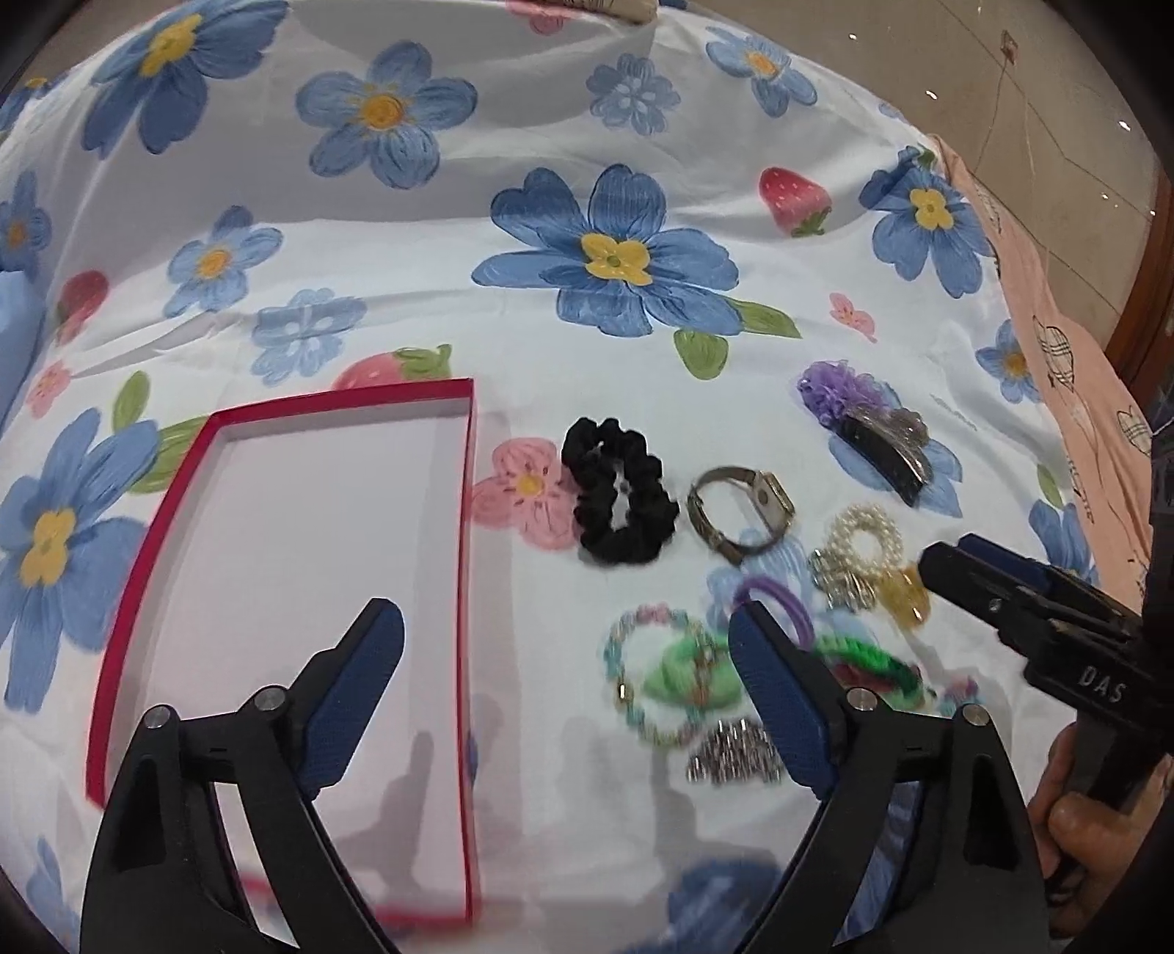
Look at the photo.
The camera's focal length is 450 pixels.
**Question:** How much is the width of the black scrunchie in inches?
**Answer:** approximately 1.8 inches

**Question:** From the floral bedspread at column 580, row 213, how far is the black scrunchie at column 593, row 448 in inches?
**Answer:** approximately 12.8 inches

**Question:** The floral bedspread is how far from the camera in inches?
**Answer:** approximately 17.1 inches

